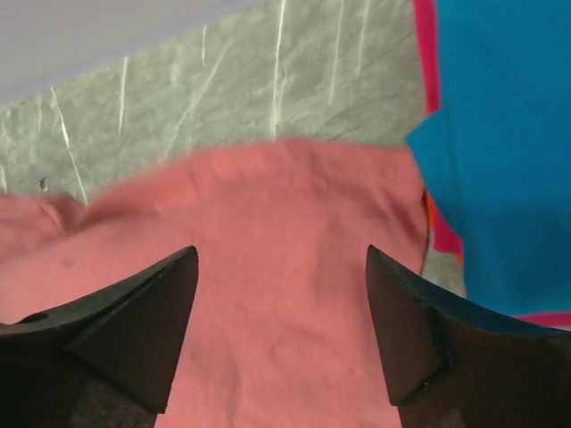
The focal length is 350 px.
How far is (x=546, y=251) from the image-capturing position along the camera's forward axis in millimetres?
157

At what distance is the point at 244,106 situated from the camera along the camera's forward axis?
27.5 centimetres

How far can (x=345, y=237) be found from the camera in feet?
0.809

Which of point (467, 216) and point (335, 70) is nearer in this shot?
point (467, 216)

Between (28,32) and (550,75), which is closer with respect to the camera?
(550,75)

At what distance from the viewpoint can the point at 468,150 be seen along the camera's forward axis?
0.532 feet

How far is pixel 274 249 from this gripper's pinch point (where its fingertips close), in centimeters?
11.7

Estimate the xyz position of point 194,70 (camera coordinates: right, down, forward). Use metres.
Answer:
(-0.080, -0.116, 0.286)

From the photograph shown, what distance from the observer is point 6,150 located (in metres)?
0.362

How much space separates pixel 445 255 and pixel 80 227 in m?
0.319

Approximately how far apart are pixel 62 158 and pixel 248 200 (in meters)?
0.206

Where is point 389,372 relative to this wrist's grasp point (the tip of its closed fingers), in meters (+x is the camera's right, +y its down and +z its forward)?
(0.036, 0.032, -0.039)

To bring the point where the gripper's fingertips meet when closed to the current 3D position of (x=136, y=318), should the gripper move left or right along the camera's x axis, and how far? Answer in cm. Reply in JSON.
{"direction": "left", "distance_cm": 3.6}

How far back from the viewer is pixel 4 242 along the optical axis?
1.212 feet

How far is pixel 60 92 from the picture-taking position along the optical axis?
334 mm

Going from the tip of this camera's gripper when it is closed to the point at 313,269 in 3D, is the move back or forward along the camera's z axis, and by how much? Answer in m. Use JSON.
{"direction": "forward", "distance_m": 0.104}

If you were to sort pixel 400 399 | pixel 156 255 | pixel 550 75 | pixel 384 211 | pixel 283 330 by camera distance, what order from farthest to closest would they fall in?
pixel 156 255, pixel 283 330, pixel 384 211, pixel 550 75, pixel 400 399

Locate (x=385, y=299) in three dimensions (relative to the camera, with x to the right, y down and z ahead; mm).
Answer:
(31, 28, 115)

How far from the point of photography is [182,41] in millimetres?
289

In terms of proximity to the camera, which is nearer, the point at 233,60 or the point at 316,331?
the point at 316,331

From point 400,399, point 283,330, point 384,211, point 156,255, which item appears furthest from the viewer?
point 156,255

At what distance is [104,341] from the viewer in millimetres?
77

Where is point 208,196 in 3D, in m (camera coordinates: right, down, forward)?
(-0.068, -0.013, 0.285)

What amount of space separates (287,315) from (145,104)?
21.5 centimetres

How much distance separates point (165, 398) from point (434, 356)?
0.087 metres

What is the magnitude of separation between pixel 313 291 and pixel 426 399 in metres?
0.173

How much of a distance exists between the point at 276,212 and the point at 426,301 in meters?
0.185
